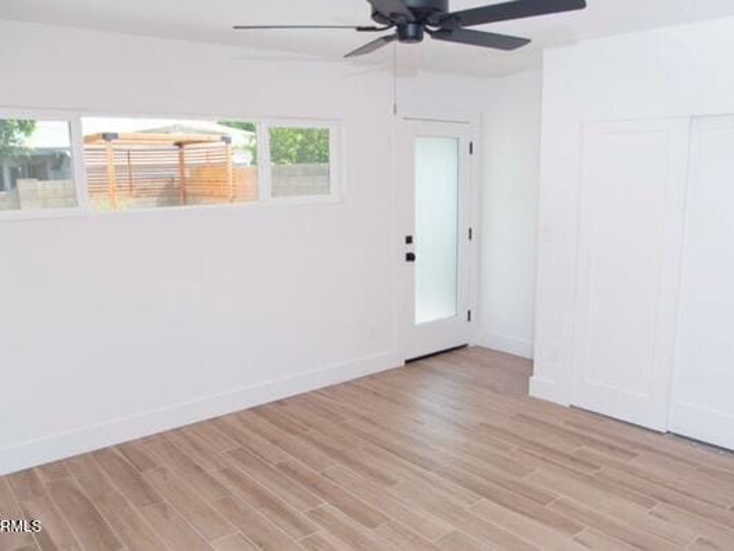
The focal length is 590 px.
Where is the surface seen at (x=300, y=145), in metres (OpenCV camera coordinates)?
(-0.53, -1.05, 4.77)

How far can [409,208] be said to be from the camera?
5419mm

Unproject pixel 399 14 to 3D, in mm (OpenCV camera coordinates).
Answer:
(128, -1016, 2290)

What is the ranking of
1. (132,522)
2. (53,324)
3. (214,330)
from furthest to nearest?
(214,330) > (53,324) > (132,522)

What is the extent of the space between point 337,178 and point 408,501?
107 inches

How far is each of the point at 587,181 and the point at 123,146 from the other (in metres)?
3.25

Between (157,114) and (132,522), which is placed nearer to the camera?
(132,522)

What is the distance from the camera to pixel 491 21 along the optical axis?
7.79 ft

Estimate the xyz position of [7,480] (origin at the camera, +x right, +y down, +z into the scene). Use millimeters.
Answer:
(-2129, 1216, 3569)

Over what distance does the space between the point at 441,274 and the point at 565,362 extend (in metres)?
1.68

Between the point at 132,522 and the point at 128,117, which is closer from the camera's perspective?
the point at 132,522

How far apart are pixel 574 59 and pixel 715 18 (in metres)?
0.96

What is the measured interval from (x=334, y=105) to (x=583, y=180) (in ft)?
6.74

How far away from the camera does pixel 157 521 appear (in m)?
3.14

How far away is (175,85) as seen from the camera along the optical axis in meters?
4.02

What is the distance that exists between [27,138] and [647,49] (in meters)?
3.94

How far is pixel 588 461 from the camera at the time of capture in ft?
12.0

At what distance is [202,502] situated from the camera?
3.31 metres

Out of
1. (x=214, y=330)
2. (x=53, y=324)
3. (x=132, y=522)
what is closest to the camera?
(x=132, y=522)

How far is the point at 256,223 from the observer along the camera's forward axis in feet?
14.9

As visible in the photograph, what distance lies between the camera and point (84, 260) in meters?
3.80

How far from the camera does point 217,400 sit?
4.47m
